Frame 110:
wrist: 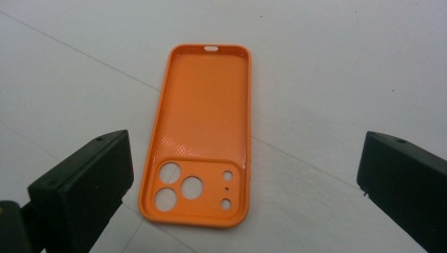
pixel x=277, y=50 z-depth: 8.5 inches
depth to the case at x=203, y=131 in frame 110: 7.4 inches
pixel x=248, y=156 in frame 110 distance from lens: 6.9 inches
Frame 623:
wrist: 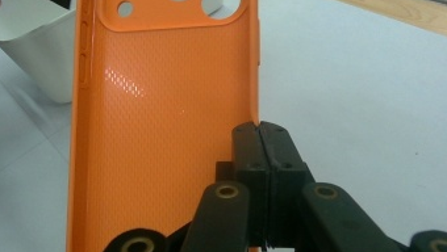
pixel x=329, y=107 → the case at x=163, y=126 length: 8.7 inches
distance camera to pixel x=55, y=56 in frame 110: 8.9 inches
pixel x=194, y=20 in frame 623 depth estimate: 4.5 inches
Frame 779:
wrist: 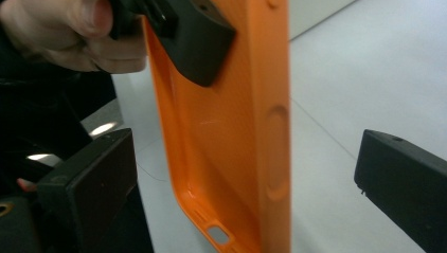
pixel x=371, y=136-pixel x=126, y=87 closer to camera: pixel x=371, y=136
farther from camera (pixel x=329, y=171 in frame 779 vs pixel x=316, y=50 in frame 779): pixel x=316, y=50 in frame 779
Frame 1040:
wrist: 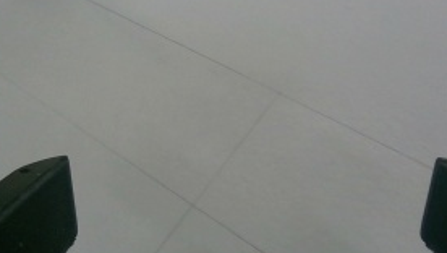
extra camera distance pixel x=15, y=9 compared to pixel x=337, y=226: 4.3 inches
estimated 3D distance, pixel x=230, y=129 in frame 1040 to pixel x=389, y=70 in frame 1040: 4.4 inches
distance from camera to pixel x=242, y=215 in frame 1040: 7.4 inches
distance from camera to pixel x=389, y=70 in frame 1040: 9.3 inches
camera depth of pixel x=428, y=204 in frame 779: 2.5 inches
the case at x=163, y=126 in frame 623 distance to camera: 4.3 inches
